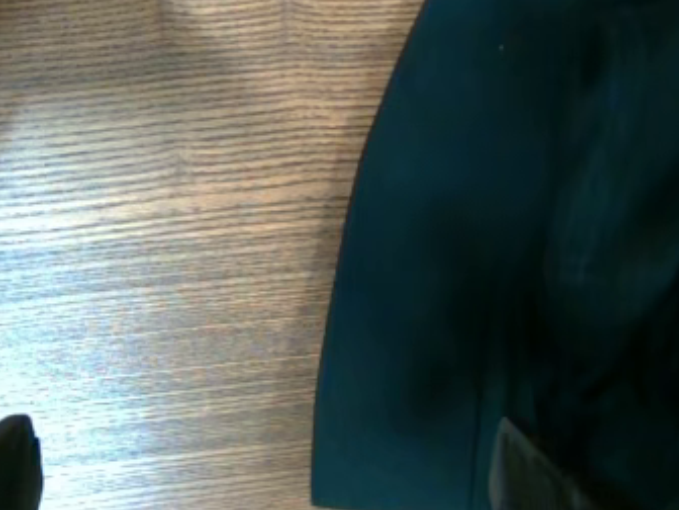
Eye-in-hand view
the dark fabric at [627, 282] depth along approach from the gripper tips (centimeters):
10.9
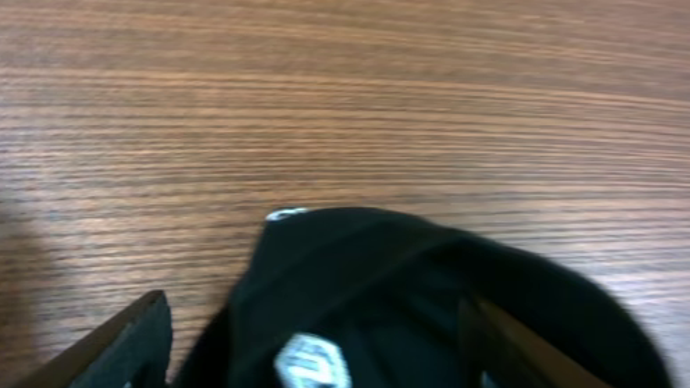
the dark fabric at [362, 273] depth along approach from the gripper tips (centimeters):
3.1
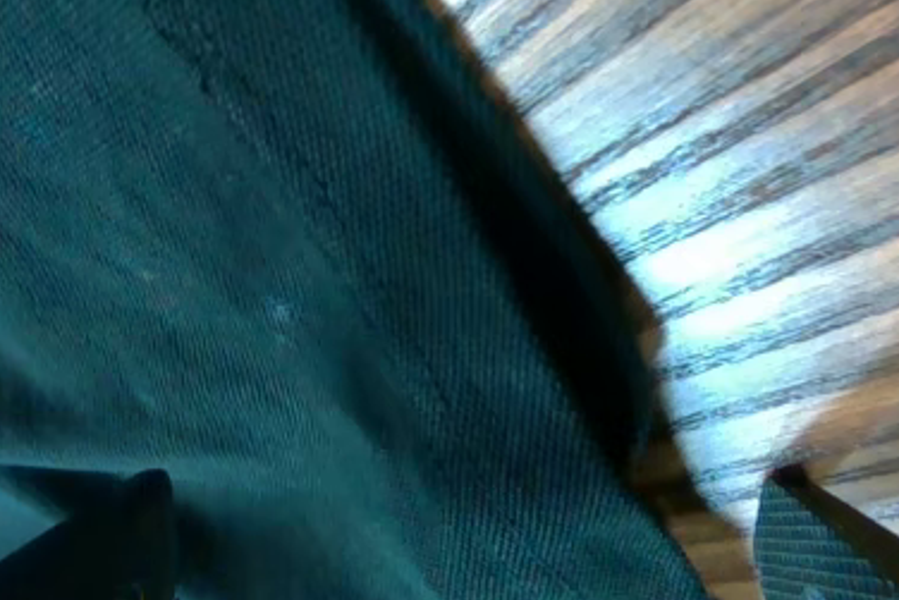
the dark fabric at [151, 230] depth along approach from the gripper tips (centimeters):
1.7
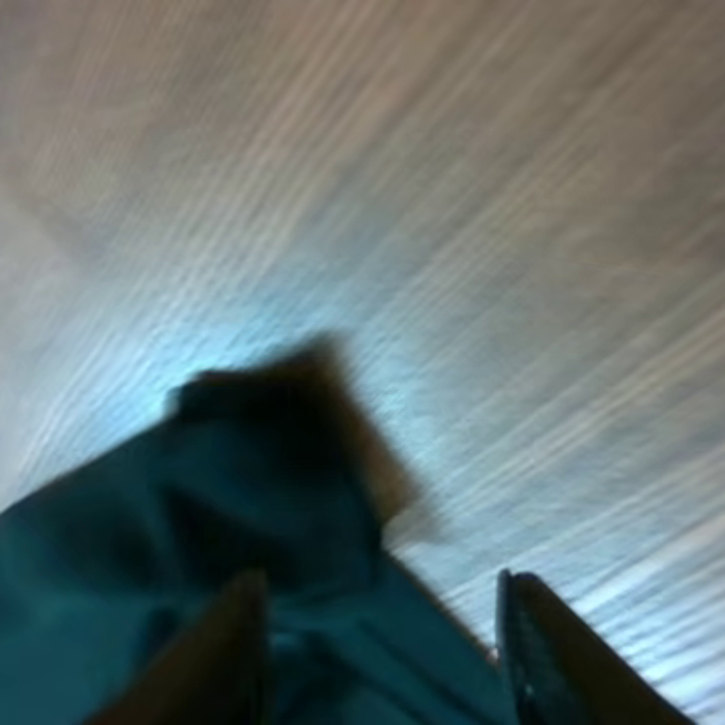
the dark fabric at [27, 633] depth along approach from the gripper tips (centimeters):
12.8
